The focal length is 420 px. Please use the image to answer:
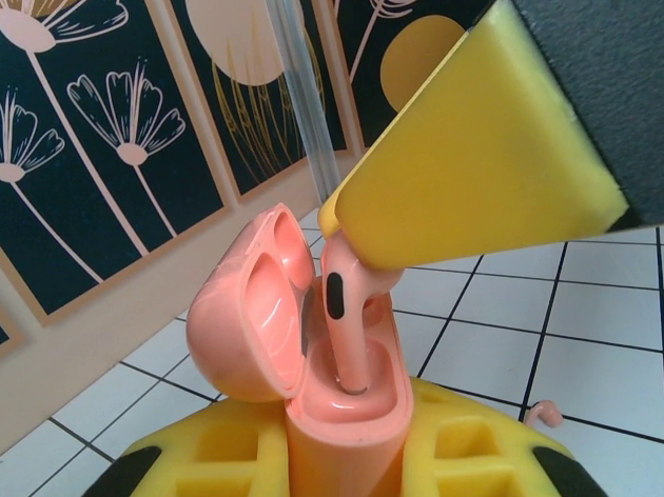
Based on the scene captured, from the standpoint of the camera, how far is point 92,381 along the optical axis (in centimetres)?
54.6

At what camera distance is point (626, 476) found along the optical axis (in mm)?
291

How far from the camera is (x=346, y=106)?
2.722 ft

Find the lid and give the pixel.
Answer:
(250, 312)

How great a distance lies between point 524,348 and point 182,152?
542mm

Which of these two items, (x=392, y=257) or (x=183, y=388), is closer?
(x=392, y=257)

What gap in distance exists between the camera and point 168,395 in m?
0.487

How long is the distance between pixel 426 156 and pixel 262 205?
2.447ft

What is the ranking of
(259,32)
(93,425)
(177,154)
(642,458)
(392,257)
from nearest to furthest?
(392,257) < (642,458) < (93,425) < (177,154) < (259,32)

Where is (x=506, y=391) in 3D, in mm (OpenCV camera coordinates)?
(160, 131, 379)

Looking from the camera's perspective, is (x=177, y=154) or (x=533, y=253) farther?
(x=177, y=154)

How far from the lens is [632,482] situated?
287 millimetres

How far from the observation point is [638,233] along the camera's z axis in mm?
542

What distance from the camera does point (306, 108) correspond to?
854 millimetres

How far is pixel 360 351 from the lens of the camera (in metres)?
0.073

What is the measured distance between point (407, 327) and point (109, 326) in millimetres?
398

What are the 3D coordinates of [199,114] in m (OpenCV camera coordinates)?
(-0.211, -0.215, 0.665)

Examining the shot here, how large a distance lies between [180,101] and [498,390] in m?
0.582

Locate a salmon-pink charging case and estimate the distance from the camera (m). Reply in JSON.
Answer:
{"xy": [344, 433], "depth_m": 0.062}

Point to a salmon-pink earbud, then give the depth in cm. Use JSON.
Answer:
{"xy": [344, 312], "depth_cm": 7.2}
